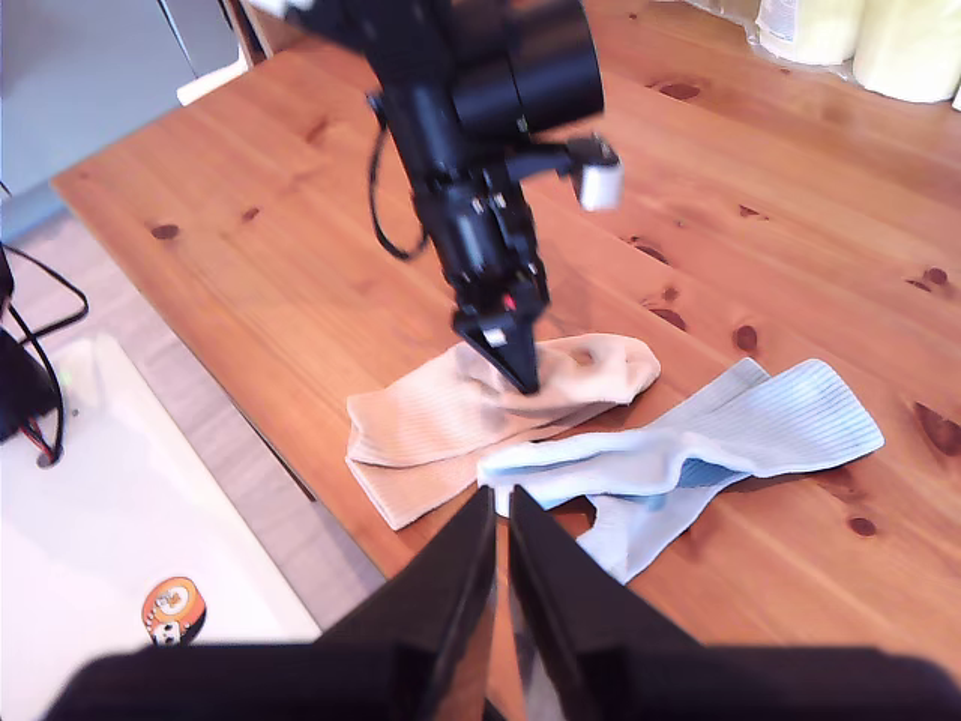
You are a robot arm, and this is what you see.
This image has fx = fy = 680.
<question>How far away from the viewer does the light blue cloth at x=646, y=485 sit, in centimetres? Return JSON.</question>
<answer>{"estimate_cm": 38.4}</answer>
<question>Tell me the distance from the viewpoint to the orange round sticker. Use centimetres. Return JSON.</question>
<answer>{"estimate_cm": 40.5}</answer>
